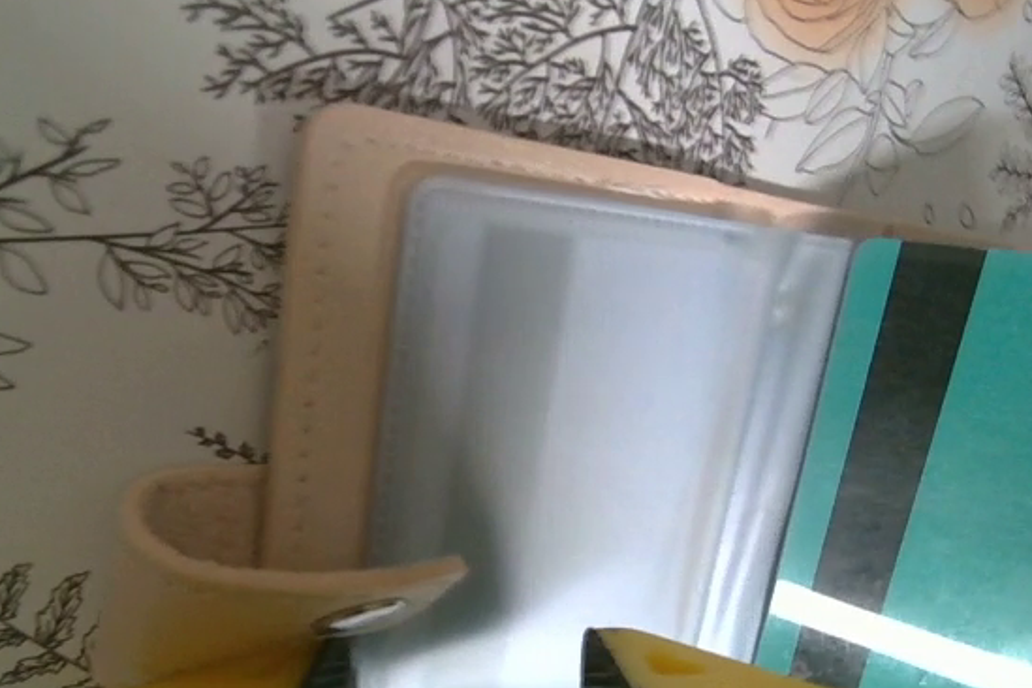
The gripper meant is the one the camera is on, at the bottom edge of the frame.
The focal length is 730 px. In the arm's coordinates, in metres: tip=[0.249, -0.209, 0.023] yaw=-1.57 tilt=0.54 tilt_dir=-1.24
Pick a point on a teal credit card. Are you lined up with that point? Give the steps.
Teal credit card: pixel (910, 589)
Where the gripper would land: (443, 637)
Gap right in the picture ≈ 0.073 m
Gap up in the picture ≈ -0.004 m
Picture right, in the arm's axes = (cos(yaw), sin(yaw)) = (cos(-1.57), sin(-1.57)) = (0.001, -1.000)
Picture up, in the arm's axes = (-sin(yaw), cos(yaw)) = (1.000, 0.001)
Move = gap right × picture right + gap up × picture up = 0.073 × (0.001, -1.000) + (-0.004) × (1.000, 0.001) = (-0.004, -0.073) m
Target = tip + move = (0.249, -0.209) + (-0.004, -0.073) = (0.245, -0.282) m
Length of the move = √((-0.004)² + (-0.073)²) = 0.073 m
Lined up (within 0.02 m)? 0.073 ≥ 0.02, so no
